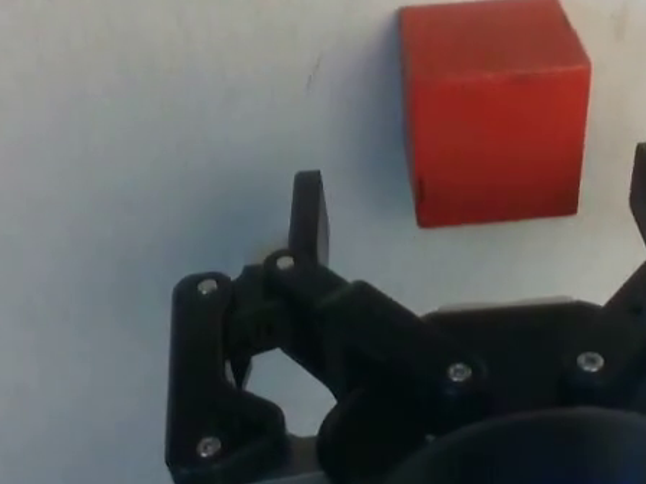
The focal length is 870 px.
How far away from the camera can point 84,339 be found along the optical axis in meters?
0.360

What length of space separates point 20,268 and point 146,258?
47 mm

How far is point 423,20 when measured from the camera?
268 millimetres

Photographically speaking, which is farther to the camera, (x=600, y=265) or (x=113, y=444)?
(x=113, y=444)

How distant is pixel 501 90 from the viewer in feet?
0.782

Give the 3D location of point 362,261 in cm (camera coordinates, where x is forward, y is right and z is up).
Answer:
(33.5, 1.5, -0.7)

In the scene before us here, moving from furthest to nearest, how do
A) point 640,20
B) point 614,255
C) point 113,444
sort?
point 113,444 → point 614,255 → point 640,20

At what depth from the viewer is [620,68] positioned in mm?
289

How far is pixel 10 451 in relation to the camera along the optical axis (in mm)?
400

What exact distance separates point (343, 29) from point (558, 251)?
12.1cm

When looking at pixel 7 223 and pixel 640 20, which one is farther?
pixel 7 223

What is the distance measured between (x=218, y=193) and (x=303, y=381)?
9.9 cm

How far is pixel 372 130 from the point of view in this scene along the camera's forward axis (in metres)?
0.302

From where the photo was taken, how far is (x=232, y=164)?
1.018 ft

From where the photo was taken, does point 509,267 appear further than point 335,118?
Yes

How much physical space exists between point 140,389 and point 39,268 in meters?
0.071

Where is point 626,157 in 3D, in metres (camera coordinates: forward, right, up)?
(0.308, 0.107, 0.030)

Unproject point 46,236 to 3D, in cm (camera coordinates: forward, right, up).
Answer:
(33.0, -10.1, 0.1)

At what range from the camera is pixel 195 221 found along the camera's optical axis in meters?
0.325

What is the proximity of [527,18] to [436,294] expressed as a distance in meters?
0.121

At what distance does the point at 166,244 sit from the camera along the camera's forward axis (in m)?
0.331

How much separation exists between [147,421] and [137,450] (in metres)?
0.020

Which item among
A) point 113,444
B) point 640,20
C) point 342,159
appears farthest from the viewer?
point 113,444
